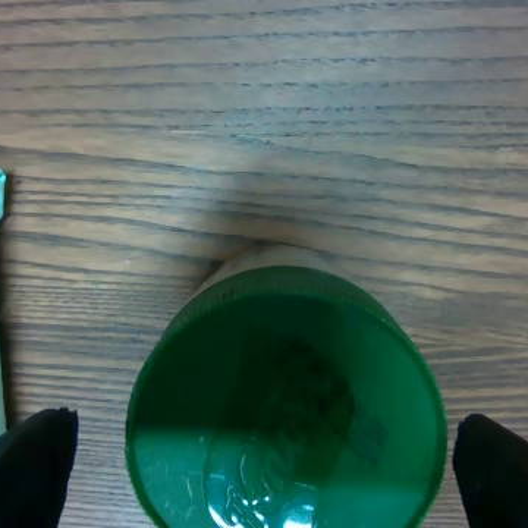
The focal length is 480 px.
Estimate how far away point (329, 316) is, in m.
0.09
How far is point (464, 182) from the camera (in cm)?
17.1
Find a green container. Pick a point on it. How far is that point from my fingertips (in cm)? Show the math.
Where the fingertips would meet: pixel (266, 436), depth ≈ 9.5 cm
Green container: pixel (286, 389), depth ≈ 8.8 cm
Forward = object depth - fingertip depth = 8.8 - 9.5 = -0.7 cm
Right of the fingertips ≈ 0.4 cm
Down from the fingertips ≈ -1.1 cm
Straight-line distance = √(forward² + right² + down²) = √((-0.7)² + 0.4² + (-1.1)²) = 1.4 cm
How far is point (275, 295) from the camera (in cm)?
8.6
